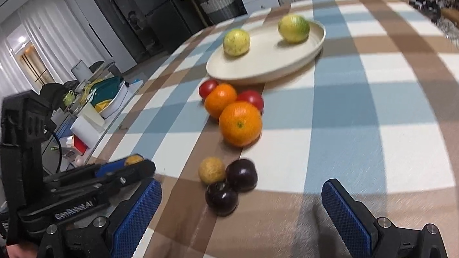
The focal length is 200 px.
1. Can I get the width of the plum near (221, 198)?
0.03m.
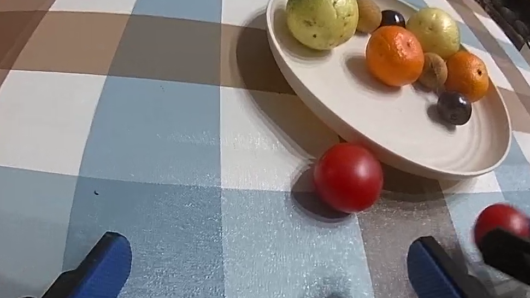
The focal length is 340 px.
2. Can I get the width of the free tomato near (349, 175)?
0.03m.
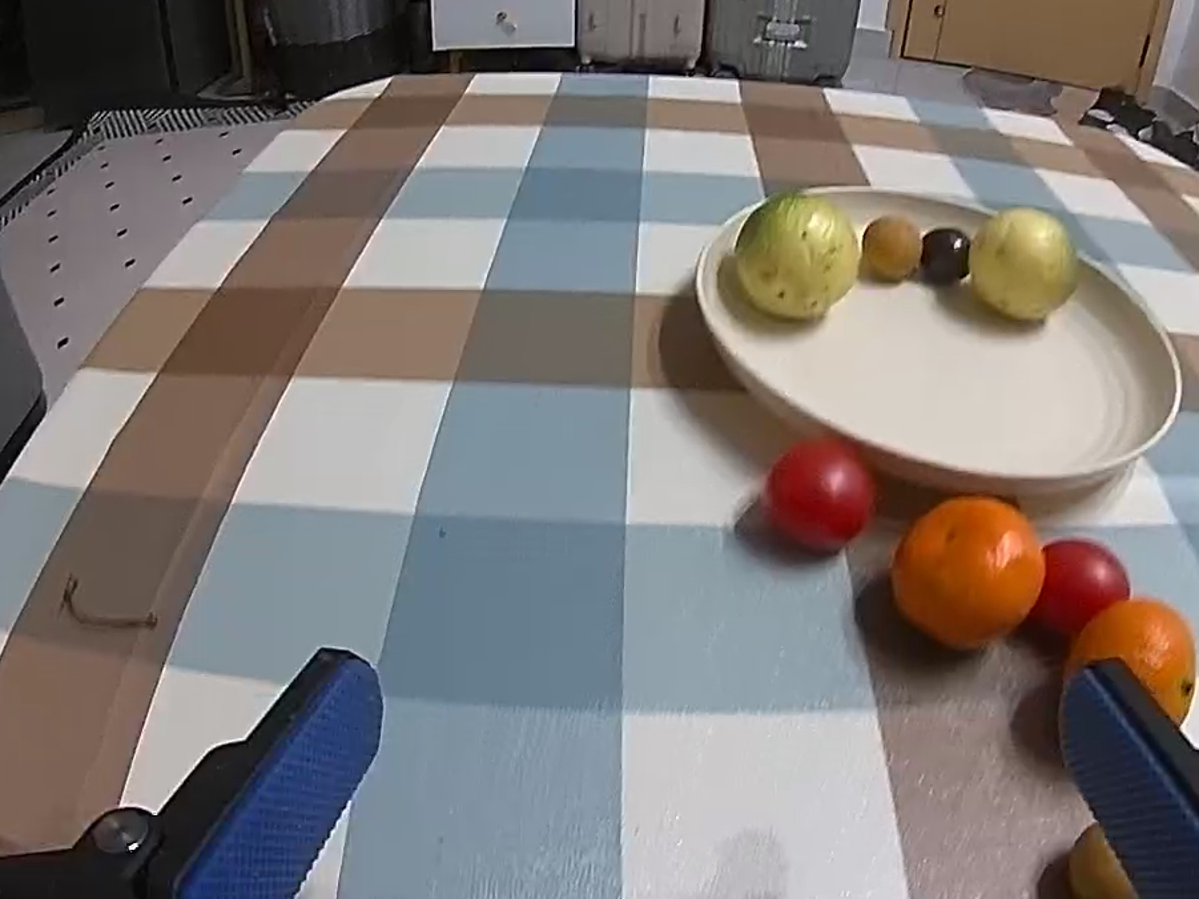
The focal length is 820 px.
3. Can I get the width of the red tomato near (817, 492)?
0.03m.
